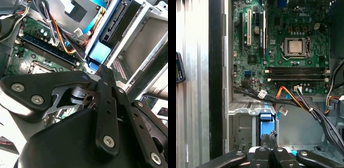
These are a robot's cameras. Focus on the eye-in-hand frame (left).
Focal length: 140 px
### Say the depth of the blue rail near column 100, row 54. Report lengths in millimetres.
Around 201 mm.

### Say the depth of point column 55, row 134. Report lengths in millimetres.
Around 64 mm.

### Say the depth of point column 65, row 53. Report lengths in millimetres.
Around 343 mm.

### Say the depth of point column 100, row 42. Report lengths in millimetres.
Around 196 mm.

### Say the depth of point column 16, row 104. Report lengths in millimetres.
Around 70 mm.

